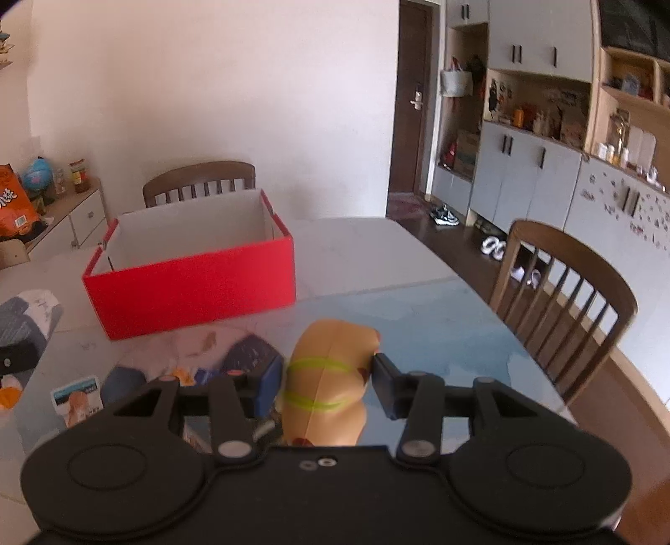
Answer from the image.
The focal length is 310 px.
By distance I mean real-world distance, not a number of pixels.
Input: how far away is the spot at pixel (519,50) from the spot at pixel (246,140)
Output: 202.5 centimetres
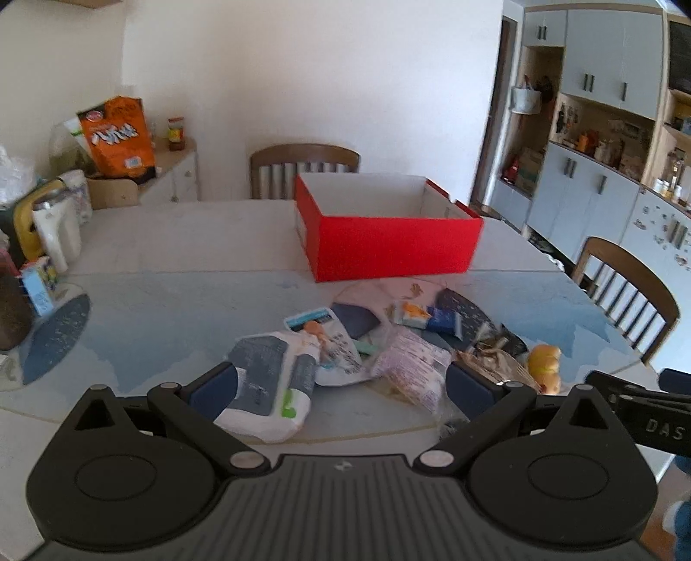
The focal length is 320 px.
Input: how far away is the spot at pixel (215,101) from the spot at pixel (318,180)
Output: 86.4 centimetres
